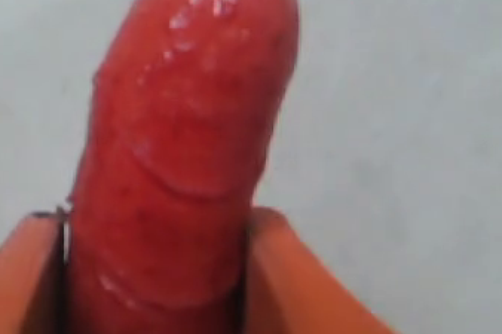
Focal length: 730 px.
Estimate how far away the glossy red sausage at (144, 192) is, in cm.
10.0
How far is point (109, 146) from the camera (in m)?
0.10
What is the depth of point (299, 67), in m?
0.21
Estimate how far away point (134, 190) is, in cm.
9.6
